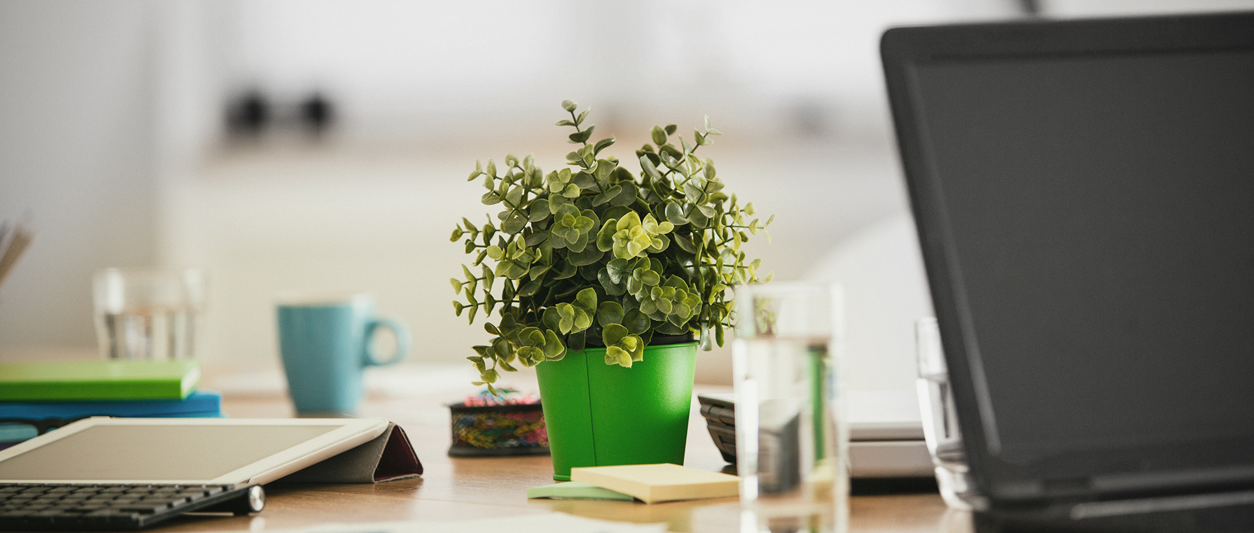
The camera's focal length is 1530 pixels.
<question>The blue ceramic mug — depth? Answer in centimeters. Roughly is fine. Number only.</question>
<answer>138</answer>
<question>Depth to pixel (127, 293), please. Answer in centimeters. Roughly is fine. Number only.</question>
<answer>145</answer>
<question>So how far away from us is the green plastic flower pot in this picture? Answer in centimeters. Roughly is fine. Number only.</question>
<answer>95</answer>
<question>Estimate the camera's range to the tablet case stand. Answer in centimeters. Roughly is fine. Number only.</question>
<answer>97</answer>
